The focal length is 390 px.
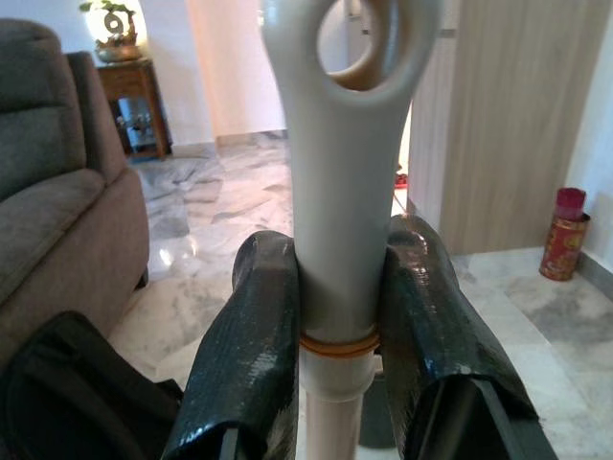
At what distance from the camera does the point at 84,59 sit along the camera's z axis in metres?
1.061

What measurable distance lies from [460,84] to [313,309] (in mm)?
1240

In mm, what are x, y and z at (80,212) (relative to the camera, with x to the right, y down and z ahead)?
(-545, -42, 922)

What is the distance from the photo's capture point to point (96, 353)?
80.6cm

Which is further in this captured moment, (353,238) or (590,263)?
(590,263)

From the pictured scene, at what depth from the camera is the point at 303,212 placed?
0.252 feet

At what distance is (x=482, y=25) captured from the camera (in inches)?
42.24

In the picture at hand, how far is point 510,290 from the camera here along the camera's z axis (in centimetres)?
124.3

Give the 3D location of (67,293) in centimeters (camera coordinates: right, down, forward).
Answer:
(-54.0, 14.2, 86.3)

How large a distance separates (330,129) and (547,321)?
1.282m

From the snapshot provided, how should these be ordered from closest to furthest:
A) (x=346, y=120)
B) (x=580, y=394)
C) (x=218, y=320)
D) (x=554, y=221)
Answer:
(x=346, y=120)
(x=218, y=320)
(x=580, y=394)
(x=554, y=221)

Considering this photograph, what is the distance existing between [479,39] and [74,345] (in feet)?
4.139

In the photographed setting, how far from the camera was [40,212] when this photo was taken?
0.846 meters

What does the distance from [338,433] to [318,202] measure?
86mm

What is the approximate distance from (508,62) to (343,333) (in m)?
1.291

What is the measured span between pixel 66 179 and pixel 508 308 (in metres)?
1.272

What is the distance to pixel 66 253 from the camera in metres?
0.869

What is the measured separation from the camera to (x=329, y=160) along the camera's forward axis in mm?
69

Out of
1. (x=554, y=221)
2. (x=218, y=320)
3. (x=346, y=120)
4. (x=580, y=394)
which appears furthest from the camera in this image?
(x=554, y=221)

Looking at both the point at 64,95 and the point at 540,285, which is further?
the point at 540,285

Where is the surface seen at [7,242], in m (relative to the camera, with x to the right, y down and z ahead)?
(-0.612, 0.026, 0.783)

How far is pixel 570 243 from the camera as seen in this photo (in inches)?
47.22

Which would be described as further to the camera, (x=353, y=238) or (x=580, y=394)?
(x=580, y=394)
